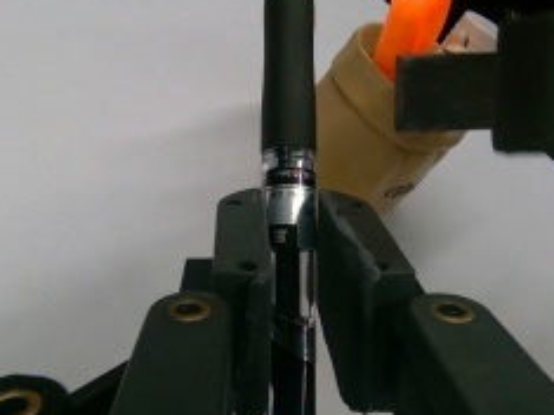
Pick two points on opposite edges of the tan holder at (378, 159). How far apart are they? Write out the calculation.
Actual span ≈ 6.5 cm
Edges: (321, 77), (421, 178)
Apparent span = √((421 − 321)² + (178 − 77)²) = 142 px
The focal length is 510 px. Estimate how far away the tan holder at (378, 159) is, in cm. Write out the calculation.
Depth = focal length × actual span ÷ apparent span = 510 × 6.5 ÷ 142 = 23.3 cm
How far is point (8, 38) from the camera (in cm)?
24.2
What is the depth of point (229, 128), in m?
0.27
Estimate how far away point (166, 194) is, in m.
0.23
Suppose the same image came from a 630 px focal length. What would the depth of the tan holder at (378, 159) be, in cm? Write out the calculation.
Depth = focal length × actual span ÷ apparent span = 630 × 6.5 ÷ 142 = 28.8 cm
